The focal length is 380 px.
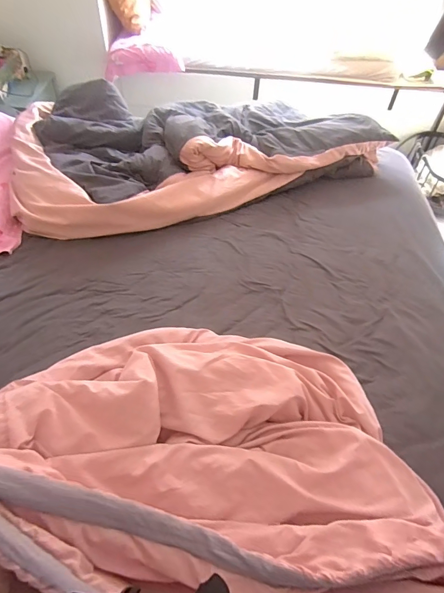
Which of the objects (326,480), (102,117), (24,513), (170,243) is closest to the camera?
(24,513)

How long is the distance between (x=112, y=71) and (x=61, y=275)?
153.3cm

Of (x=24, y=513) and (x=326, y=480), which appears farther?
(x=326, y=480)

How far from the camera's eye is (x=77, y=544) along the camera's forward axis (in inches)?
23.01

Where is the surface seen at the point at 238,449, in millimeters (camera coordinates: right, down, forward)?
(35, 322, 809)

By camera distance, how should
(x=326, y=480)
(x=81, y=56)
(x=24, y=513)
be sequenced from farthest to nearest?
(x=81, y=56)
(x=326, y=480)
(x=24, y=513)

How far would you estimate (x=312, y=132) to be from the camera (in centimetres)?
153.0

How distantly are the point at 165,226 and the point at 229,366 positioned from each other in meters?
0.681

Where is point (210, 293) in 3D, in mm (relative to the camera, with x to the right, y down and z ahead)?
(-36, -9, 1192)

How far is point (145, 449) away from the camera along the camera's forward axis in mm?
757

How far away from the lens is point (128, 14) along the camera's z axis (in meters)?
2.142

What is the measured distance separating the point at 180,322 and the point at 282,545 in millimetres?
616

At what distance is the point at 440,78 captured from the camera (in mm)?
2232

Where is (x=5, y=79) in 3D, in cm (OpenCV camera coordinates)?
(-106.3, -106.1, 186.9)

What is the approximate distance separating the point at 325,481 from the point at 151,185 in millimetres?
1069

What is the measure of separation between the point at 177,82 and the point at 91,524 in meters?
2.357

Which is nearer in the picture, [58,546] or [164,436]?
[58,546]

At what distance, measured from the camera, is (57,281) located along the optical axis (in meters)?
1.182

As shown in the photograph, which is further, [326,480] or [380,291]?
[380,291]

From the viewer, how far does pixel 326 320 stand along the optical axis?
1.120 m

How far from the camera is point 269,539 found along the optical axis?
0.685 metres

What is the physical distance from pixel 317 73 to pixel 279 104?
83.7 centimetres

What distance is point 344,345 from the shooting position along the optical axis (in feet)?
3.541
